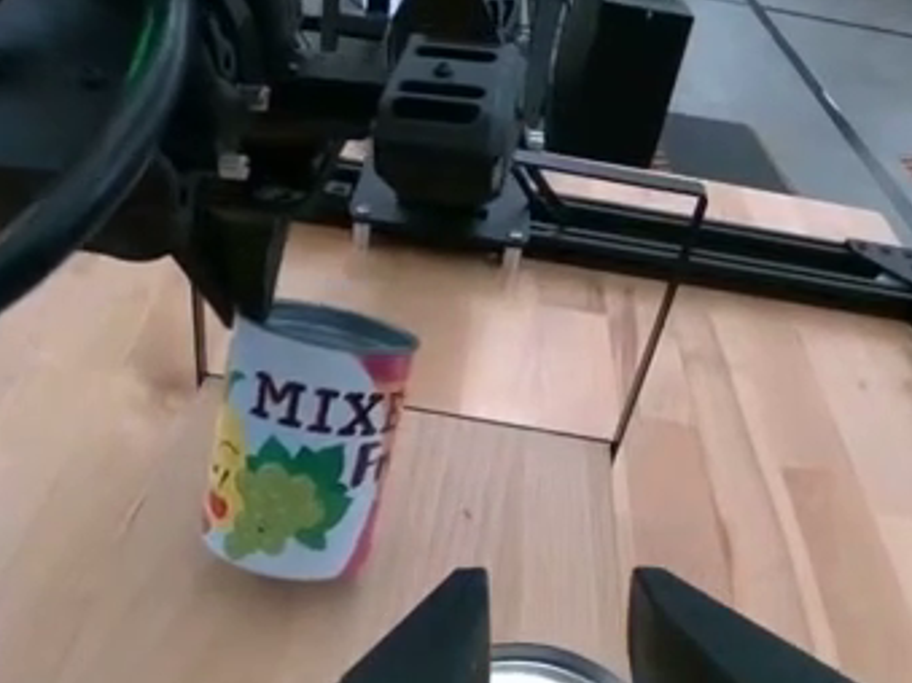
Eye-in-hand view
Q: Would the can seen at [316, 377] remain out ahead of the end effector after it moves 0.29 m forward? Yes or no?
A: no
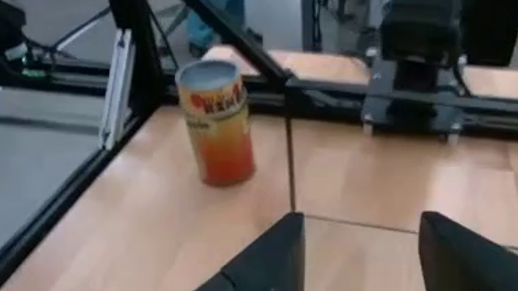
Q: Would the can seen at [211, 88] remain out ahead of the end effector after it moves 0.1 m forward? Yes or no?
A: yes
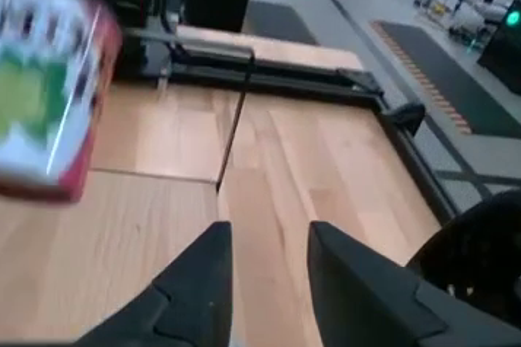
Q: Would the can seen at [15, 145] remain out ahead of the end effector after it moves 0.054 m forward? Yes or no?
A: yes
